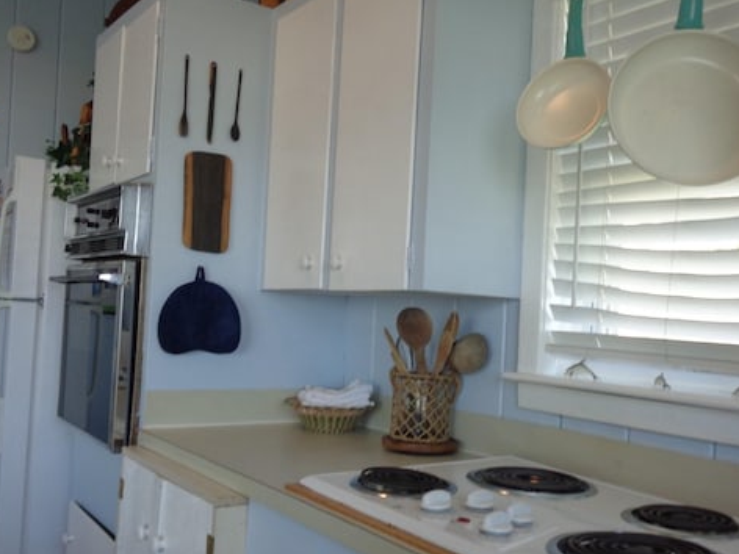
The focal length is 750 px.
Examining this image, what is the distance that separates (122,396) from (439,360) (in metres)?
0.94

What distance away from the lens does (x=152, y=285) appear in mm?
2178

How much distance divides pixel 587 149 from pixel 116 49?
5.42 feet

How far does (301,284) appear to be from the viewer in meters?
2.12

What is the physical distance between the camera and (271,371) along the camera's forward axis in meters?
2.38

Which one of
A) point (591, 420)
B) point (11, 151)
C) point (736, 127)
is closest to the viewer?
point (736, 127)

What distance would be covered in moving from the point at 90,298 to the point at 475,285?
1319mm

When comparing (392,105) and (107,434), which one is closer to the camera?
(392,105)

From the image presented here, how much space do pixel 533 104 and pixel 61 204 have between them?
1.84m

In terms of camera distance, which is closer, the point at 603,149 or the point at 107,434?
the point at 603,149

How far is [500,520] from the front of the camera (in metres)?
1.11

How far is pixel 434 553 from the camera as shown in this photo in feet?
3.55

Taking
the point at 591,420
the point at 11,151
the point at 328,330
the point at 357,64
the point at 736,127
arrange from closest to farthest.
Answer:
the point at 736,127 < the point at 591,420 < the point at 357,64 < the point at 328,330 < the point at 11,151

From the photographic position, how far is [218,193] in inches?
89.3

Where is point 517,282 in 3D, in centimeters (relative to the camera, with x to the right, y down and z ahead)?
(37, 1, 184)

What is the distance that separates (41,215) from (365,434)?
1427 mm

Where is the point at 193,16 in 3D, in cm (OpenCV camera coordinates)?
(-52, -76, 226)

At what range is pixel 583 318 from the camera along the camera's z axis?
171 centimetres

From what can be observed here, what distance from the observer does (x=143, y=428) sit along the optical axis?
2.16m

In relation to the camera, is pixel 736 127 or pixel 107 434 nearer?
pixel 736 127

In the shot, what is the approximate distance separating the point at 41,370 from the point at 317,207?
1.28 meters

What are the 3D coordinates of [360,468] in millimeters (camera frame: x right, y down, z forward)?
(-19, 434, 1675)

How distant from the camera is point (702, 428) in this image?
1386 millimetres
